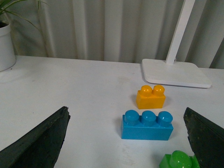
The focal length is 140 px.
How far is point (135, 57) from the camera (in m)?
0.651
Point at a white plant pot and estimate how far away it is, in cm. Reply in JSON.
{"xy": [6, 47], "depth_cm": 46.9}
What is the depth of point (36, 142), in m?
0.065
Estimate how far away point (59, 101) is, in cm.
37.2
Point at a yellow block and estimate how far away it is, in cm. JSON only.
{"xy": [150, 97], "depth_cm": 33.9}
